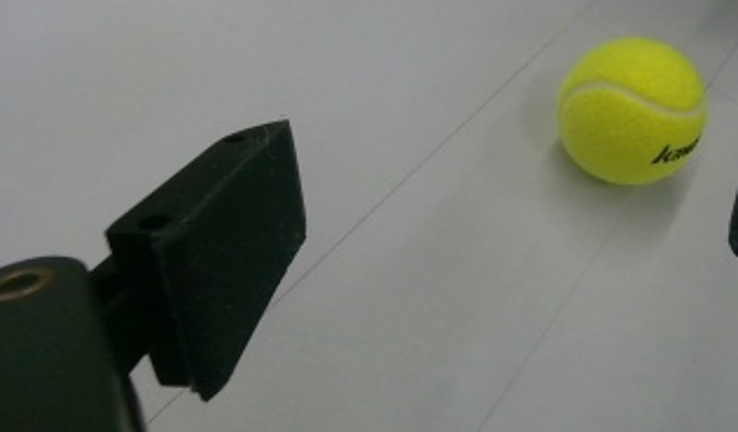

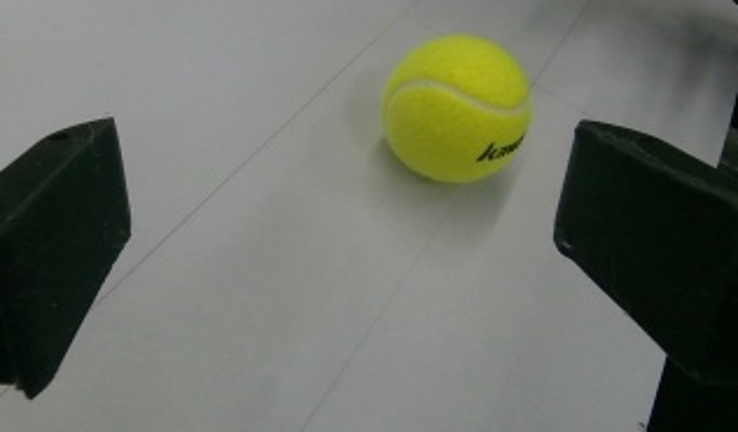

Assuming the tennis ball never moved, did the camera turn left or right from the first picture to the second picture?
Right.
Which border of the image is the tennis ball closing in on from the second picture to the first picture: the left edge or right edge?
Right edge.
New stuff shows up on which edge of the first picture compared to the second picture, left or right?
Left.
